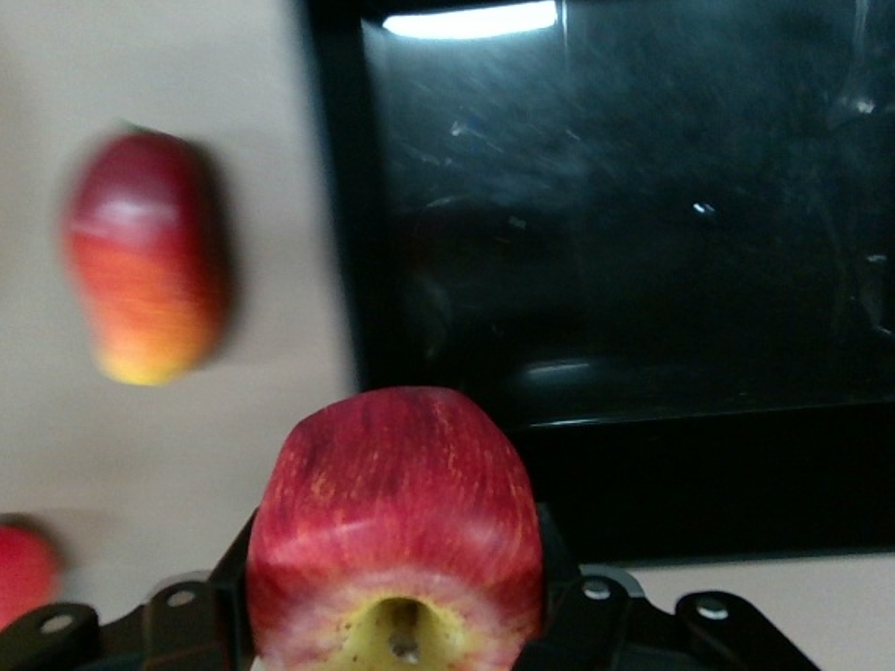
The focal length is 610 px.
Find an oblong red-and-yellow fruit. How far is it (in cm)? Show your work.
Location: (146, 258)
Edge pixels: (121, 135), (177, 375)
Size in pixels = sqrt((177 - 121)^2 + (375 - 135)^2) = 246 px
Actual size ≈ 11.2 cm
Depth = focal length * actual size / size in pixels = 610 * 11.2 / 246 = 27.8 cm
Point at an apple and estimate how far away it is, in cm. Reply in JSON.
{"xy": [395, 515], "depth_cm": 12.7}
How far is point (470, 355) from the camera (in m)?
0.315
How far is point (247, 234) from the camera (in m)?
0.304
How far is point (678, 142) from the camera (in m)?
0.279
